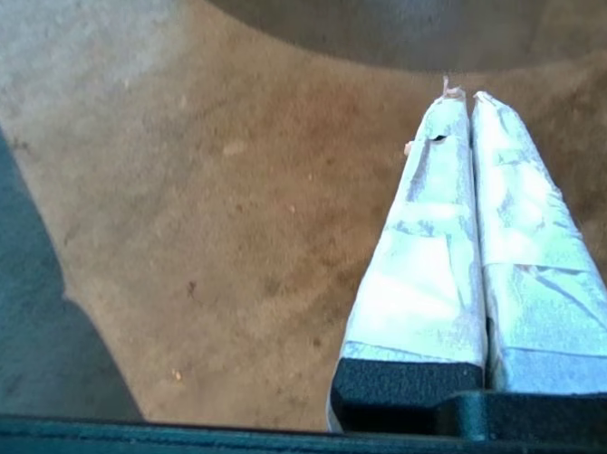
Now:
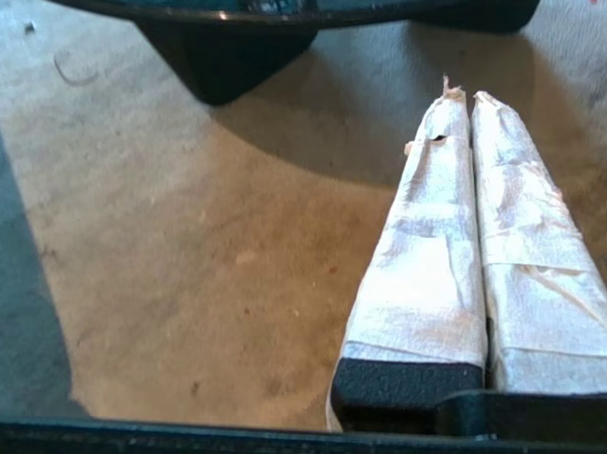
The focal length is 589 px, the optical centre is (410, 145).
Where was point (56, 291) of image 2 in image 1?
[34, 187]
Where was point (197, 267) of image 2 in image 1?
[182, 159]
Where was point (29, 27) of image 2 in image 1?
out of view
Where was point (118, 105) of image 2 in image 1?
out of view
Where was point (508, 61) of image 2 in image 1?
out of view
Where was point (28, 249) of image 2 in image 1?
out of view
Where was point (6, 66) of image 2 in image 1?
out of view
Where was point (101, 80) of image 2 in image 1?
out of view
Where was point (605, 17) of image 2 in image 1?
out of view
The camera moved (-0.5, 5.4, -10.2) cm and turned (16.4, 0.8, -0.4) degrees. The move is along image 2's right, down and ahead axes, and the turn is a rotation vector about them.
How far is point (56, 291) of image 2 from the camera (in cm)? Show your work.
Same point in image 1: (34, 187)
Lens distortion: small
With the camera's turn undone = (34, 187) rotated by (-16.4, -0.8, 0.4) degrees = (-3, 363)
Shift in y = 363 - 291 = 72 px
Pixels from centre = 363 - 145 = 218 px
Depth = (focal length · move down - pixels from centre · move ahead) / shift = (589 · 5.4 - 218 · (-10.2)) / 72 = (3180.6 - (-2223.6)) / 72 = 5404.2 / 72 = 75.1 cm
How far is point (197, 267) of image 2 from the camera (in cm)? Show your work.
Same point in image 1: (182, 159)
Lens distortion: small
With the camera's turn undone = (182, 159) rotated by (-16.4, -0.8, 0.4) degrees = (160, 333)
Shift in y = 333 - 267 = 66 px
Pixels from centre = 333 - 145 = 188 px
Depth = (focal length · move down - pixels from centre · move ahead) / shift = (589 · 5.4 - 188 · (-10.2)) / 66 = (3180.6 - (-1917.6)) / 66 = 5098.2 / 66 = 77.2 cm
